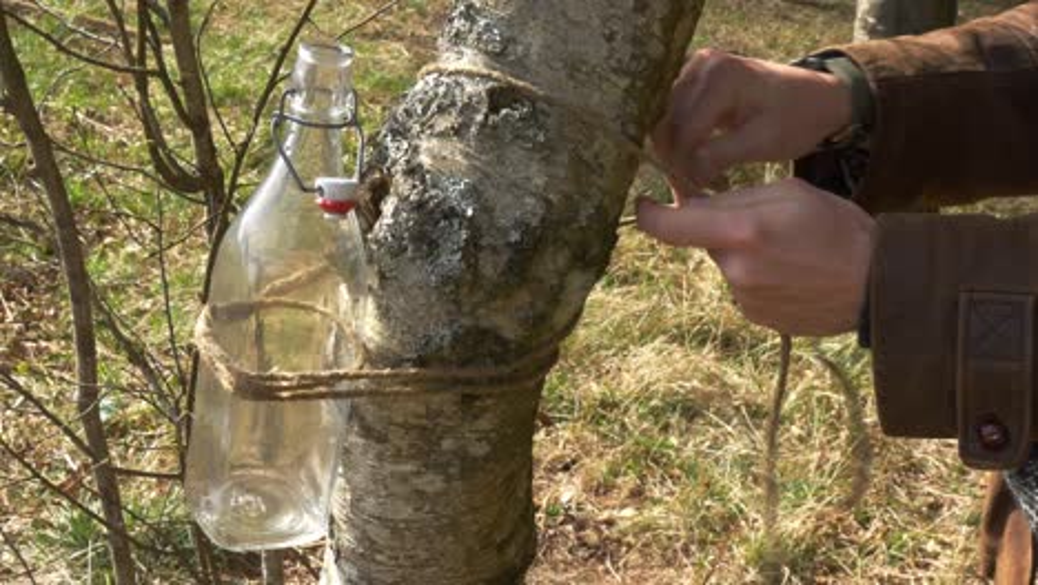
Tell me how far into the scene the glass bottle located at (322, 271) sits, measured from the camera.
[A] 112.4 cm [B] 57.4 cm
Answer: A
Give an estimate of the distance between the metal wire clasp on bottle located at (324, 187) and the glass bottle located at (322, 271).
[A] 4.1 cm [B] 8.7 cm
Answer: B
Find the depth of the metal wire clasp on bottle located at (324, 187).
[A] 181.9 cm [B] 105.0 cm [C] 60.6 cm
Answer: B
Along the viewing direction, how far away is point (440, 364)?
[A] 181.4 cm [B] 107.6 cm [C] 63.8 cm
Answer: B
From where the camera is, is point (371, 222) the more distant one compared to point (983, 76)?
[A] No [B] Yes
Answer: A
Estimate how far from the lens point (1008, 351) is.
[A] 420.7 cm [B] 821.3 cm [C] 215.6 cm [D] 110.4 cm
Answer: D
